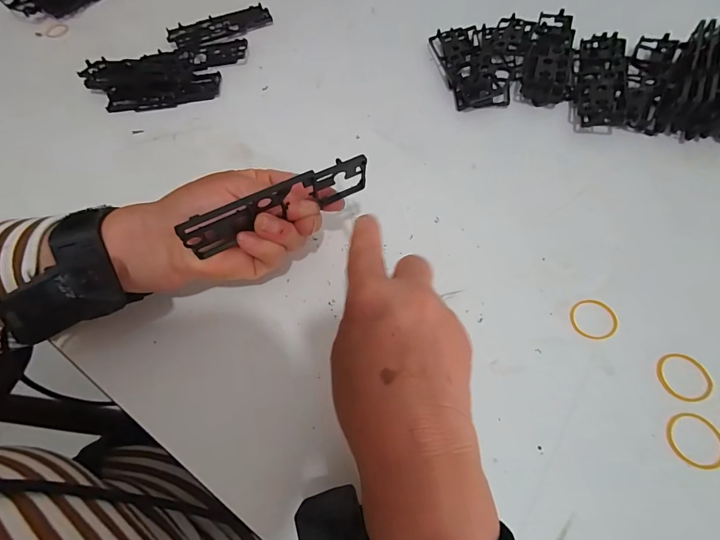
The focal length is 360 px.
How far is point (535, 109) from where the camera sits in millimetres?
354

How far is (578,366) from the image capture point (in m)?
0.239

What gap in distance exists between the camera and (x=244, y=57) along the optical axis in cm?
42.0

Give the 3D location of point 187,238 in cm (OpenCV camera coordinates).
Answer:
(-10.1, -1.8, 20.9)

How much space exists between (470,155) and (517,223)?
0.283ft

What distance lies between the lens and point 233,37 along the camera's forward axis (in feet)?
1.437

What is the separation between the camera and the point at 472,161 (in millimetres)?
332

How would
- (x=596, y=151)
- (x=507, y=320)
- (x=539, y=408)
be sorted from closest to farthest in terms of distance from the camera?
(x=539, y=408), (x=507, y=320), (x=596, y=151)

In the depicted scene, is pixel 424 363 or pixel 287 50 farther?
pixel 287 50

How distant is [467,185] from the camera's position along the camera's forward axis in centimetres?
31.8

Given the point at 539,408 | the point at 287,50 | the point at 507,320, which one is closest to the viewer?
the point at 539,408

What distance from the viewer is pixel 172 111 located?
39.2 cm

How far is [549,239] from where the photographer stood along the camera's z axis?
0.936 feet

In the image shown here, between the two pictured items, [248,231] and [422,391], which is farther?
[248,231]

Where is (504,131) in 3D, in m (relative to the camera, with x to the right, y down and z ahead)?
(0.139, -0.134, 0.346)

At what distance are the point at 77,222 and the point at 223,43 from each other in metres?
0.317

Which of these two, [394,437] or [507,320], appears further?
[507,320]

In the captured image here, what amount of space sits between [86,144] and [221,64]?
0.173 metres

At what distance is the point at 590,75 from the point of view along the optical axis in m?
0.355

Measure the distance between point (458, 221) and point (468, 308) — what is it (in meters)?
0.077

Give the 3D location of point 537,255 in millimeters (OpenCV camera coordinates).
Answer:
(139, -11, 280)

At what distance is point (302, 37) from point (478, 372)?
17.37 inches

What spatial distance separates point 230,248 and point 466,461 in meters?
0.181
